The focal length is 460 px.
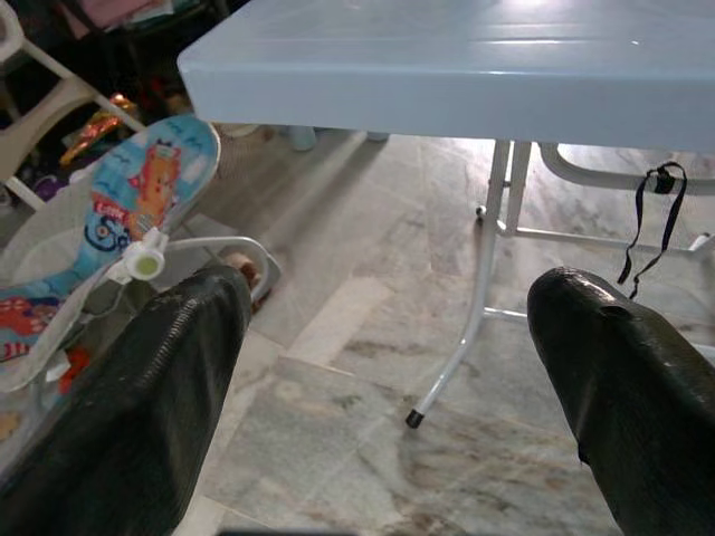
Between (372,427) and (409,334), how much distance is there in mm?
212

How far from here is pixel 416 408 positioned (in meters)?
0.85

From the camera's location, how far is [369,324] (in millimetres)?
1013

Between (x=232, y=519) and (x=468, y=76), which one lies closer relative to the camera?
(x=468, y=76)

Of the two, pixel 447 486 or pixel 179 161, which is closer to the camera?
pixel 447 486

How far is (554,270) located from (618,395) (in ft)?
0.12

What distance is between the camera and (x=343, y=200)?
1.29 metres

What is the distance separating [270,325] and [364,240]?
323 mm

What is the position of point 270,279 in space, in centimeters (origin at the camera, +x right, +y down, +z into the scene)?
(-20.9, 2.9, 106.8)

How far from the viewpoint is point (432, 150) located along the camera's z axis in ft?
4.50

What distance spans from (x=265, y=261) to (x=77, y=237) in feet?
1.47

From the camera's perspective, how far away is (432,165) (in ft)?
4.36

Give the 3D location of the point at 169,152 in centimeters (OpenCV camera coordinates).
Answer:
(-42.8, -25.8, 101.9)

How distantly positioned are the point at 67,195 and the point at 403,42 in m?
1.05

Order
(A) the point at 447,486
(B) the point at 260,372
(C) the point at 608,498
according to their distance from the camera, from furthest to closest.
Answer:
(B) the point at 260,372
(A) the point at 447,486
(C) the point at 608,498

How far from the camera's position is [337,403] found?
0.91 meters

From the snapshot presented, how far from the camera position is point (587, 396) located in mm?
78

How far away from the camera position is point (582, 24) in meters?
0.25

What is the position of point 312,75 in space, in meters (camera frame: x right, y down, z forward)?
(-0.030, -0.118, 0.280)

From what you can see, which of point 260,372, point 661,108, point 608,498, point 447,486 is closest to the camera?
point 608,498

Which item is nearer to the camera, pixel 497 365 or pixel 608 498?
pixel 608 498

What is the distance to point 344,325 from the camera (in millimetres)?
1022

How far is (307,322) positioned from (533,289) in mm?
959
